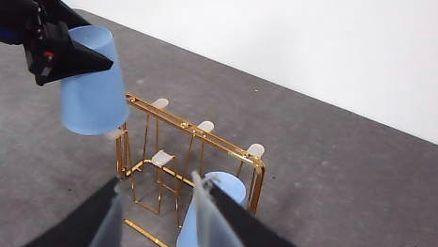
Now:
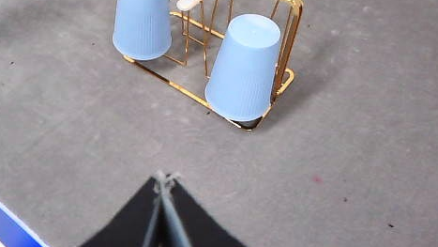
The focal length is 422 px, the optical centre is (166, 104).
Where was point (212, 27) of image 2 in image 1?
[184, 176]
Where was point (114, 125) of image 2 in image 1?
out of view
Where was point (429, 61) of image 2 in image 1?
[386, 216]
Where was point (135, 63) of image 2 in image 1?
hidden
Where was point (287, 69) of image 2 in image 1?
hidden
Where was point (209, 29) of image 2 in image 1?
[182, 177]
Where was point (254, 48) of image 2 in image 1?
hidden
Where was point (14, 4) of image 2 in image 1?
out of view
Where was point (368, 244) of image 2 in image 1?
out of view
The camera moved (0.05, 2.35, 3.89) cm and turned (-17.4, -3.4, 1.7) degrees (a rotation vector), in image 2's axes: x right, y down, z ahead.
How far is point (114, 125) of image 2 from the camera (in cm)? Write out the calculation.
In image 1: out of view, so can't triangulate
Depth by eye ~ 55.3 cm
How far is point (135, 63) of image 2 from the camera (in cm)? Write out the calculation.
In image 1: hidden, so can't triangulate
Depth by eye ~ 61.6 cm
